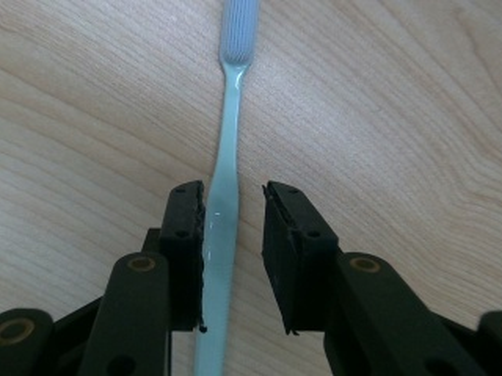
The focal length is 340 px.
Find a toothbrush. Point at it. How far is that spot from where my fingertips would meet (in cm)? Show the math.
Where the fingertips would meet: at (231, 207), depth ~ 11.2 cm
Toothbrush: at (214, 340), depth ~ 14.6 cm
Ahead = object depth - fingertip depth = 14.6 - 11.2 = 3.4 cm
Right of the fingertips ~ -0.5 cm
Down from the fingertips ~ 5.9 cm
Straight-line distance = sqrt(ahead**2 + right**2 + down**2) = sqrt(3.4**2 + (-0.5)**2 + 5.9**2) = 6.8 cm
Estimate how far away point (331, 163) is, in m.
0.13
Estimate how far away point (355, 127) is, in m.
0.13
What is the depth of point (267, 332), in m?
0.15
